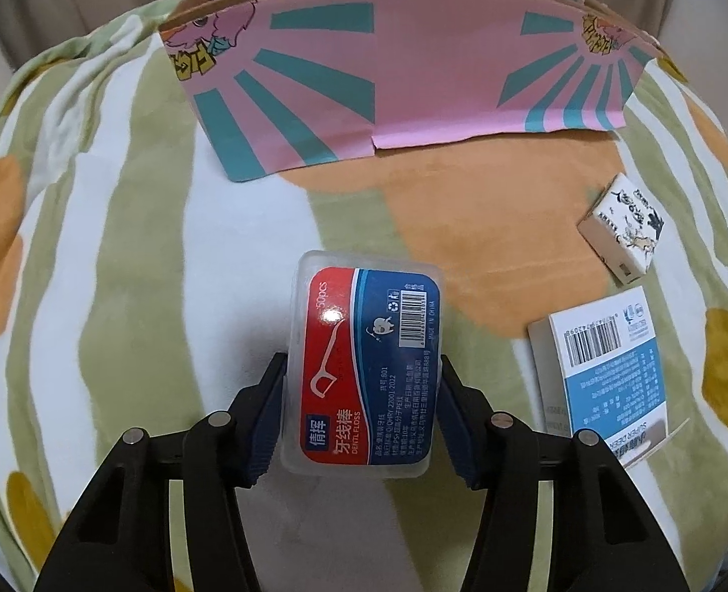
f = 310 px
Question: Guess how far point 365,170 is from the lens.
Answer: As far as I can tell, point 365,170 is 15.9 centimeters from the camera.

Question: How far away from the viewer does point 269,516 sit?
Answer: From the viewpoint of this photo, point 269,516 is 10.4 centimeters away.

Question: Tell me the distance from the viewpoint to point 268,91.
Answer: Point 268,91 has a depth from the camera of 11.4 centimeters.

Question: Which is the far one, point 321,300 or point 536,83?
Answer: For point 321,300 versus point 536,83, the deeper object is point 536,83.

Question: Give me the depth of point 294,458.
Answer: Point 294,458 is at a depth of 9.3 centimeters.

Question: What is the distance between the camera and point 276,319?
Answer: Looking through the camera, point 276,319 is about 12.8 centimeters away.

